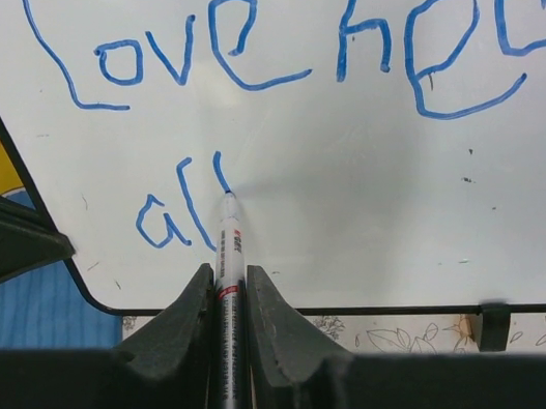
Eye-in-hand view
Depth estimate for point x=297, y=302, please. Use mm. The depth is 247 millimeters.
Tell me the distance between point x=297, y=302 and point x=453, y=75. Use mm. approx 138 millimeters
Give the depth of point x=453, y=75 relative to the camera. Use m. Roughly 0.167 meters from the viewpoint.
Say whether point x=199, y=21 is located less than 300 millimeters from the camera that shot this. yes
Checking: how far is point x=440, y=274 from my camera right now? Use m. Somewhere near 0.225 meters.
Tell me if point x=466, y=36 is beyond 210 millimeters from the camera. no
